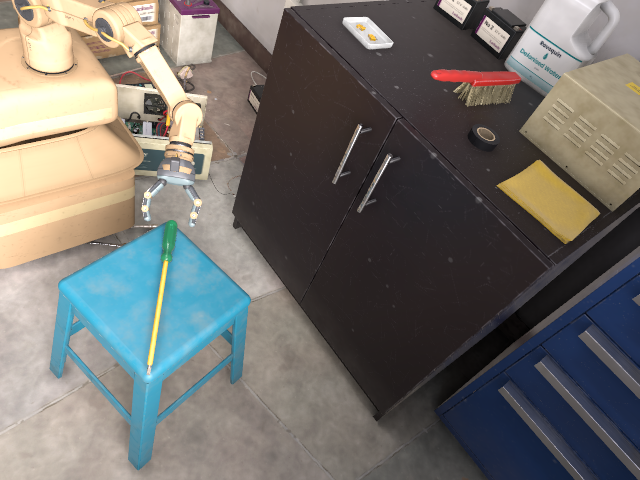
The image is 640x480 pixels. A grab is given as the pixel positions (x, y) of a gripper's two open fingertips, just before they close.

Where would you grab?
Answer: [[464, 129], [499, 151]]

